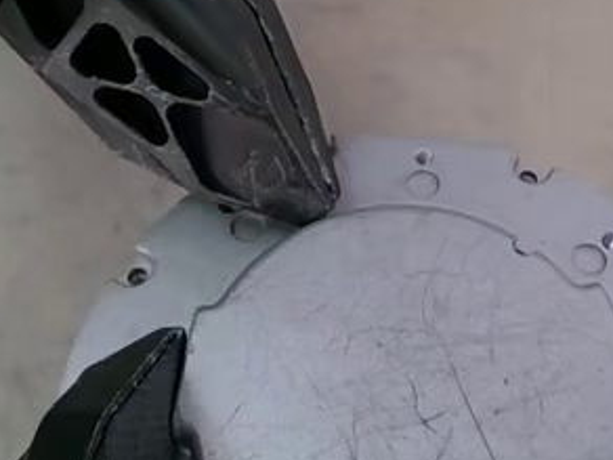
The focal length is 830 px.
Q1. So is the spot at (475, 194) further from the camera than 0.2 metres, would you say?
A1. no

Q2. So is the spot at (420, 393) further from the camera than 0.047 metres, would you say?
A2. yes

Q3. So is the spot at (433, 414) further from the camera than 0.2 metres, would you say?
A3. no

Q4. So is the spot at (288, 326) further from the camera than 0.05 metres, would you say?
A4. yes

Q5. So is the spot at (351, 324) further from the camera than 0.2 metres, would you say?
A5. no

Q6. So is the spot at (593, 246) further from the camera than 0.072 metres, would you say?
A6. yes

